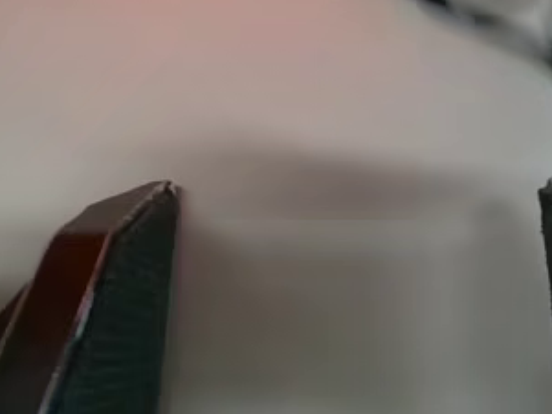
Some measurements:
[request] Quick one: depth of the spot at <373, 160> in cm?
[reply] ~11.5cm
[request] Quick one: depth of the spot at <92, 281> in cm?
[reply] ~7.2cm
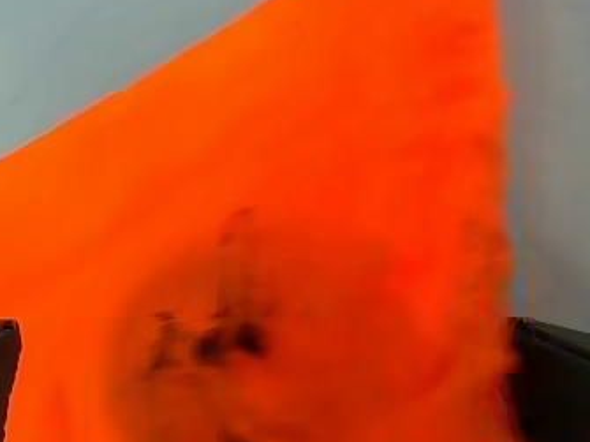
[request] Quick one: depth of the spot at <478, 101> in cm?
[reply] ~12.5cm
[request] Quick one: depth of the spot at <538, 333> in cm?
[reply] ~9.3cm
